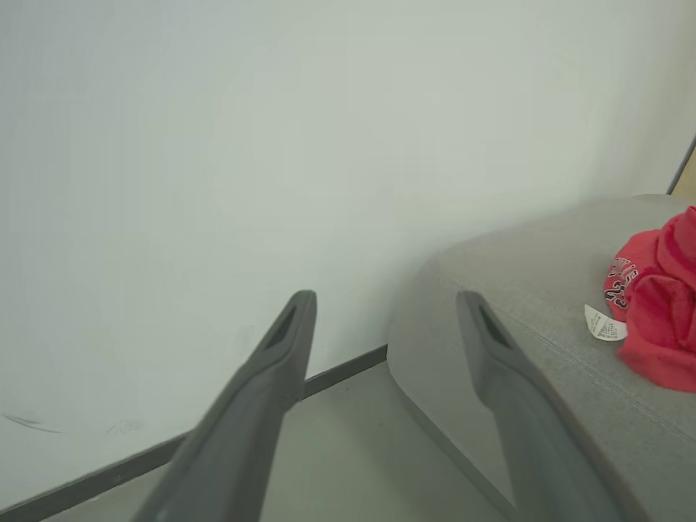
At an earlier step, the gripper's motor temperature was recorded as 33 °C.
(1) Between the spot at <375, 87> and the spot at <179, 122>, what's closest to the camera?
Solution: The spot at <179, 122>.
(2) What depth does the camera see the spot at <494, 286> at?
Solution: Around 433 mm.
(3) Could you estimate how far the spot at <483, 191> is from the camera?
Solution: Around 659 mm.
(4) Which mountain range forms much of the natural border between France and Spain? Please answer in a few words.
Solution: The Pyrenees
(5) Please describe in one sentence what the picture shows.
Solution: Two grey gripper fingers extend towards a pale wall and a grey upholstered piece of furniture, on which a crumpled red fabric item with a white label is resting.
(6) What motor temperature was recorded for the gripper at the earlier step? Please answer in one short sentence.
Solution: The recorded motor temperature was 33 °C.
(7) Give the depth of the seat located at <654, 449> relative to the camera.
Solution: Around 278 mm.
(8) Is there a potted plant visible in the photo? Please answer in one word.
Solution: No
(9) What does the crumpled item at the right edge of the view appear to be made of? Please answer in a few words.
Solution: Soft fabric
